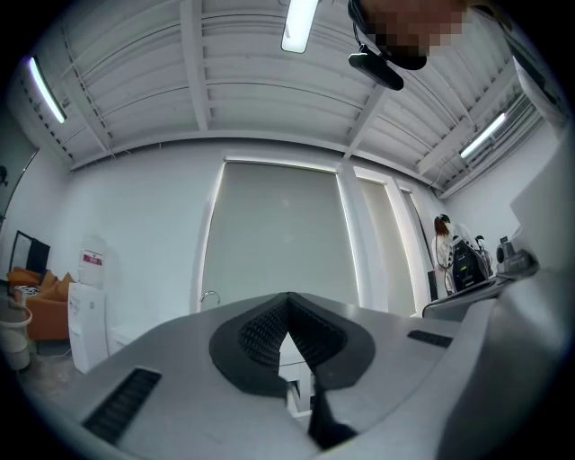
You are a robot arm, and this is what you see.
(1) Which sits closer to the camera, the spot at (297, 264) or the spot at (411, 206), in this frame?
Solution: Pretty sure it's the spot at (297, 264).
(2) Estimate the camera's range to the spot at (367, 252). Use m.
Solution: Close to 1.26 metres.
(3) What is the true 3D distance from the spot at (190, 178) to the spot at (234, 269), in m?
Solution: Roughly 1.06 metres.
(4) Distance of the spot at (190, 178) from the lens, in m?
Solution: That's 1.21 metres.
